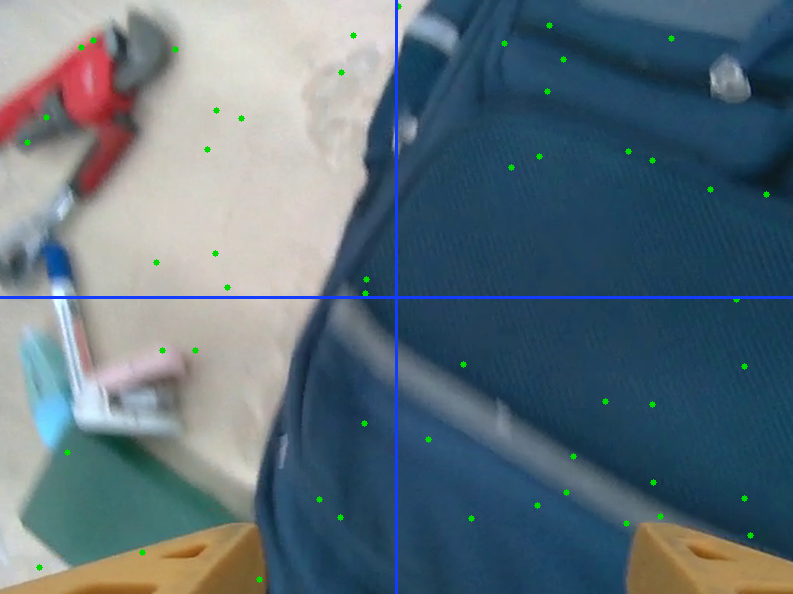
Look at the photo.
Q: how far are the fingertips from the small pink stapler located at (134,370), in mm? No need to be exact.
305 millimeters
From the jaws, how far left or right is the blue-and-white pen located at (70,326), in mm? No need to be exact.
250 millimeters to the left
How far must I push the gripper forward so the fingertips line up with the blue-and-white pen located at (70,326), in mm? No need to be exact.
269 millimeters
